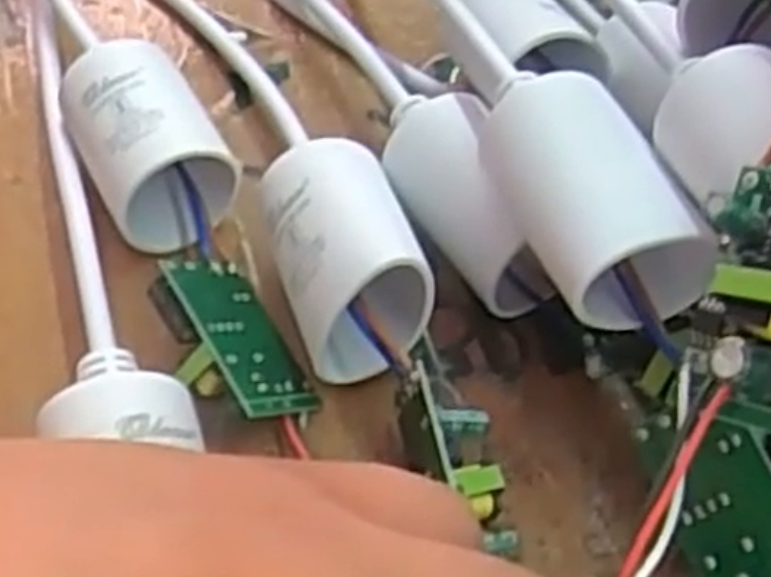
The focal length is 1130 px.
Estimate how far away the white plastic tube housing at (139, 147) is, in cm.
25.2
